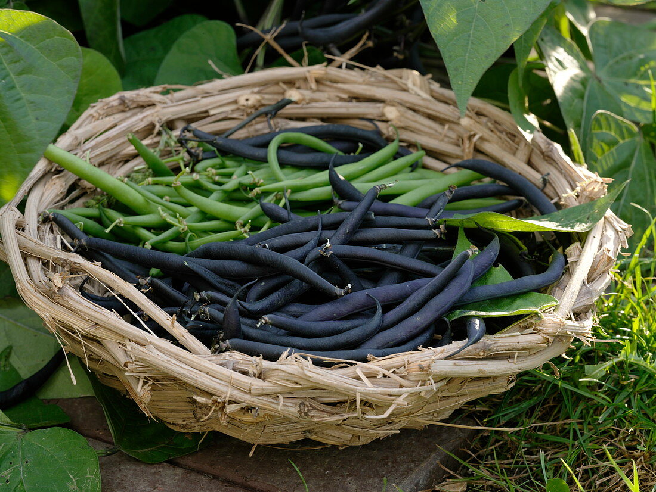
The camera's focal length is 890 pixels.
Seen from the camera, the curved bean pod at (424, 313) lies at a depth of twenty-three inches.
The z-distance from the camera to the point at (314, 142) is thirty-one inches.
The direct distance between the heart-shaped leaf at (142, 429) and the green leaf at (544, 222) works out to thirteen inches.
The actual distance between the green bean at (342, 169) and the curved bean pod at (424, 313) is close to eight inches.
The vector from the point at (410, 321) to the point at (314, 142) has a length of ten inches.
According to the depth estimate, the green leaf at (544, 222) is twenty-six inches from the camera.
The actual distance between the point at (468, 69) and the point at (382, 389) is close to nine inches.
